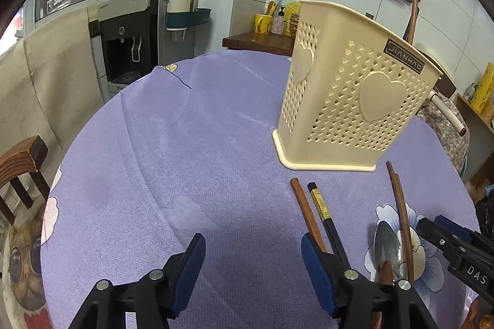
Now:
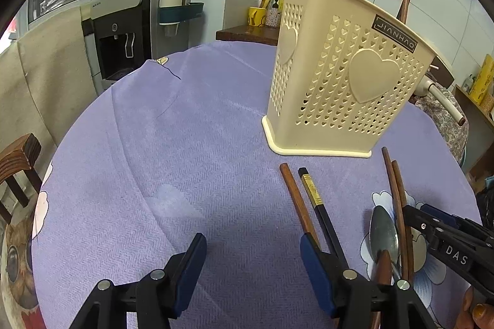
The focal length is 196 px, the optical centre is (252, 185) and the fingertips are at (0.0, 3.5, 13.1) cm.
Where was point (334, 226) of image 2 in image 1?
[341, 238]
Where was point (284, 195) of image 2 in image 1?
[295, 208]
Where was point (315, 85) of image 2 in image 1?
[328, 105]
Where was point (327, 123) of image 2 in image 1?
[336, 140]
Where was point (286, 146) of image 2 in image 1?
[297, 161]
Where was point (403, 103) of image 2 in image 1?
[408, 121]
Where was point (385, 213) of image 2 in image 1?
[387, 226]
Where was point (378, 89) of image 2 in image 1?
[385, 108]
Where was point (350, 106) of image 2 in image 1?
[358, 125]
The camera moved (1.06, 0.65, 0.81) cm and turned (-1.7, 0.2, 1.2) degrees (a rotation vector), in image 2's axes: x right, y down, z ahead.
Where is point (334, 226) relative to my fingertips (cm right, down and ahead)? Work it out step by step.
Match in image 1: (341, 238)
Lens distortion: too large to triangulate
Depth ≈ 14.6 cm
Right of the camera ≈ 6.7 cm
Down from the camera ≈ 3.3 cm
From the fingertips = (right, down, depth) - fingertips = (6.7, 3.3, 14.6) - (0.0, 3.5, 13.1) = (6.7, -0.2, 1.5) cm
Would closing now pinch that exact spot? no
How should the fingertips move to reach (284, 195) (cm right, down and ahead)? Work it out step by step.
Match in image 1: (295, 208)
Lens distortion: small
With the camera's turn undone = (295, 208) rotated by (1.7, -0.2, -1.2) degrees = (295, 201)
Shift in x = 295 - 284 = 11 px
Pixels from centre = 295 - 252 = 43 px
Depth = (focal length * move right - pixels from centre * move ahead) / shift = (196 * 1.06 - 43 * 0.81) / 11 = (207.76 - 34.83) / 11 = 172.93 / 11 = 15.7 cm
Right of the camera = (x - centre x) * depth / focal length = (284 - 252) * 15.7 / 196 = 2.6 cm
Down from the camera = (y - centre y) * depth / focal length = (195 - 185) * 15.7 / 196 = 0.8 cm
From the fingertips = (right, down, depth) - fingertips = (2.6, 0.8, 15.7) - (0.0, 3.5, 13.1) = (2.6, -2.7, 2.6) cm
Would closing now pinch that exact spot? no
